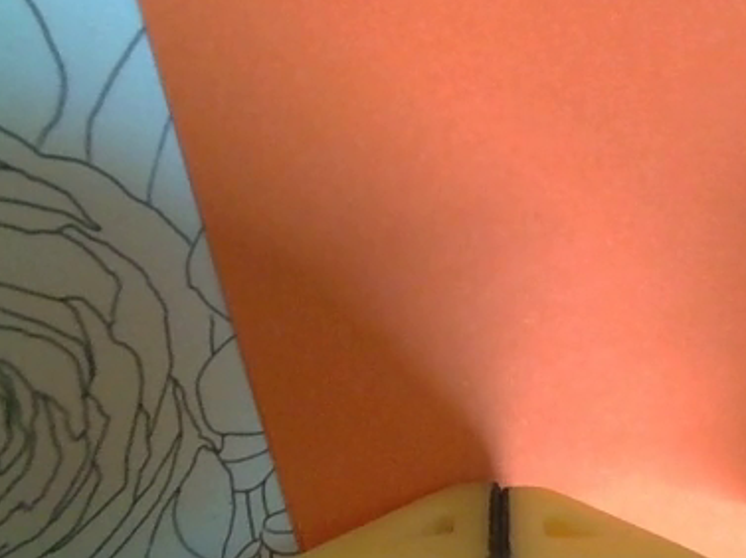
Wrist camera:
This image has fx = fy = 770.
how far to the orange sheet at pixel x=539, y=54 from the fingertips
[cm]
5.6cm.
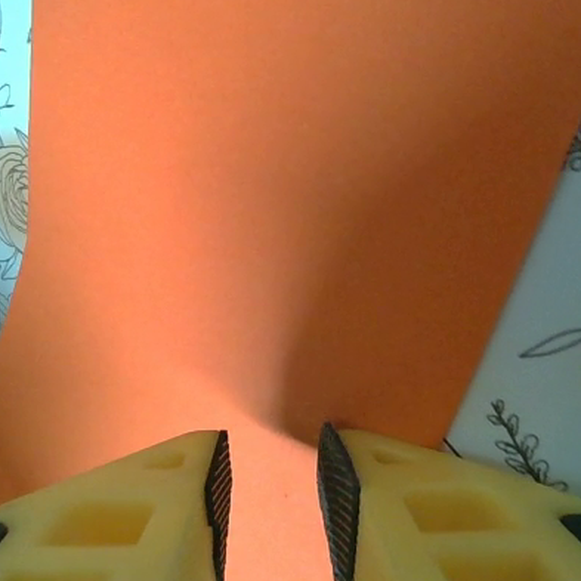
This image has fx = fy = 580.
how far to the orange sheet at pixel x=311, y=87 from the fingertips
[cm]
5.8cm.
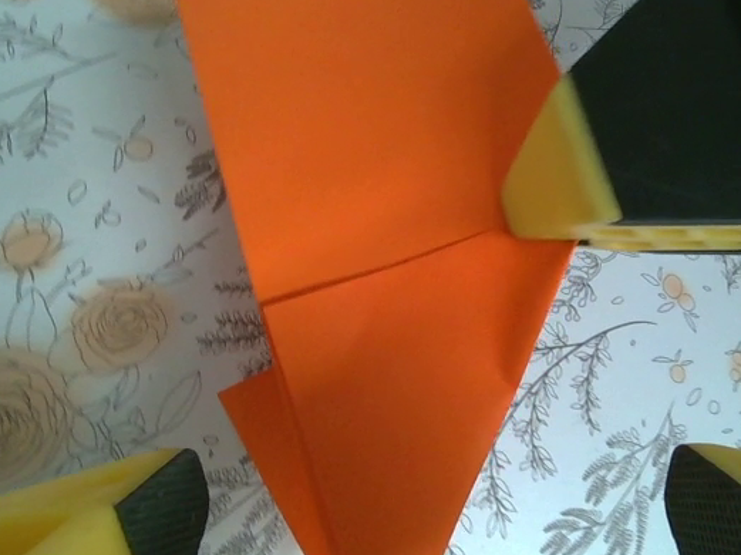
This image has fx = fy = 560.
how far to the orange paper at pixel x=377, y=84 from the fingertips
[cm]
11.7cm.
